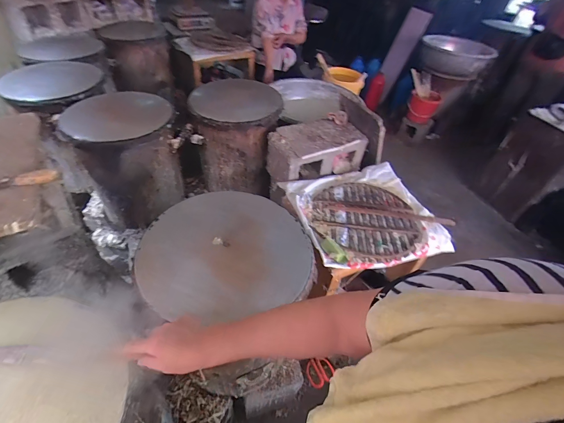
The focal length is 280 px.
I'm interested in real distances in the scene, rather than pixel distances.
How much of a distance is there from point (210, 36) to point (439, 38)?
1.821m

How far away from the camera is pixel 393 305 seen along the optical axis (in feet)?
0.881

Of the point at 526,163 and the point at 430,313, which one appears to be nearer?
the point at 430,313

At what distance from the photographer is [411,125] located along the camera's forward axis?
244.4cm

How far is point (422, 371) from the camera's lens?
20.1 centimetres

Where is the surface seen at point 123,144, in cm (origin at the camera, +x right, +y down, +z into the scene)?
(-54.7, -23.4, 98.3)

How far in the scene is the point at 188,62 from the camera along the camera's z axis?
2.007 metres

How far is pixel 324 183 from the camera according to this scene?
3.711 feet

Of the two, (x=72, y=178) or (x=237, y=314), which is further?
(x=72, y=178)

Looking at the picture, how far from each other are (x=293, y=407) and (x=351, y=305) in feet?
3.337

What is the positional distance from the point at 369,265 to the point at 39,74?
1.512 m

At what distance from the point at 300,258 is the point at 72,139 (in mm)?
881

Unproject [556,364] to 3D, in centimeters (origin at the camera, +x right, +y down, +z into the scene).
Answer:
(13.9, 7.7, 14.4)

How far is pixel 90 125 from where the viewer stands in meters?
1.008

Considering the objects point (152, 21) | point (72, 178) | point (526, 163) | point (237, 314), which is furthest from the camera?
point (152, 21)

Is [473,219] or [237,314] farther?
[473,219]

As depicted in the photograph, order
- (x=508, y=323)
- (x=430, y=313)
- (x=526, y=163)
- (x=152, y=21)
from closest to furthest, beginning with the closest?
(x=508, y=323)
(x=430, y=313)
(x=526, y=163)
(x=152, y=21)

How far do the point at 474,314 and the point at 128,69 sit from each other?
84.57 inches

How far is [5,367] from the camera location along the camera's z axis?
42.5cm

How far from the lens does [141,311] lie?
525mm

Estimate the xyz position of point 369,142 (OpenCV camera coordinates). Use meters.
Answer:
(0.375, -0.294, 1.216)

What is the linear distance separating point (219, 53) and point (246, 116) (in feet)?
3.922

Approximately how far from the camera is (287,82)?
5.572ft
